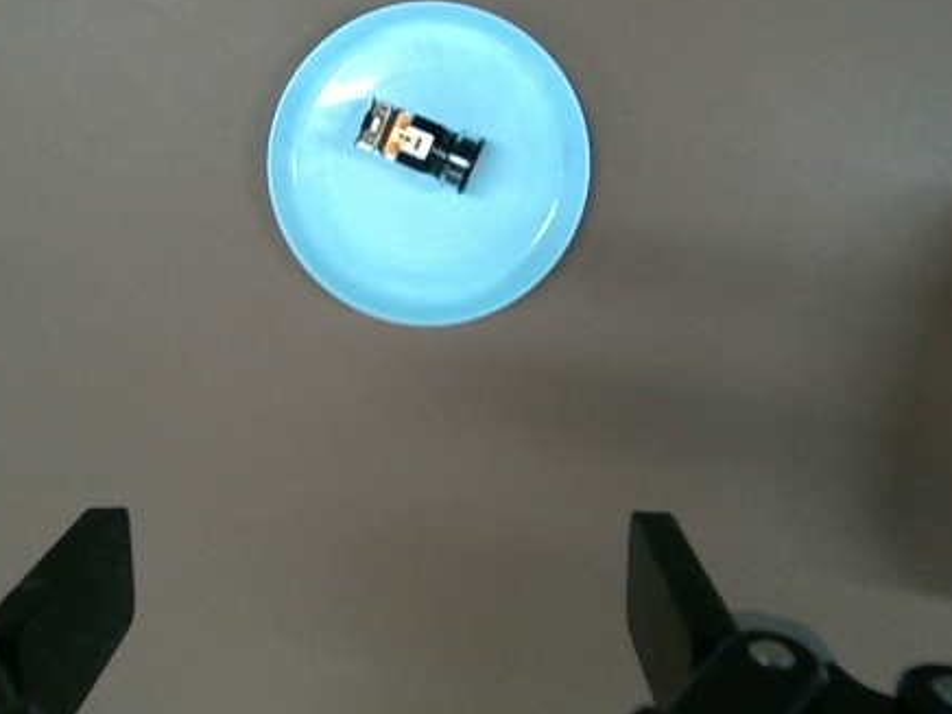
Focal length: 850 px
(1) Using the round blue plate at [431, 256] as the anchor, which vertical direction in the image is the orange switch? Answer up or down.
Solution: up
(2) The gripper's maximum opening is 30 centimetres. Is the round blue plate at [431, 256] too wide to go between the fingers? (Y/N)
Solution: N.
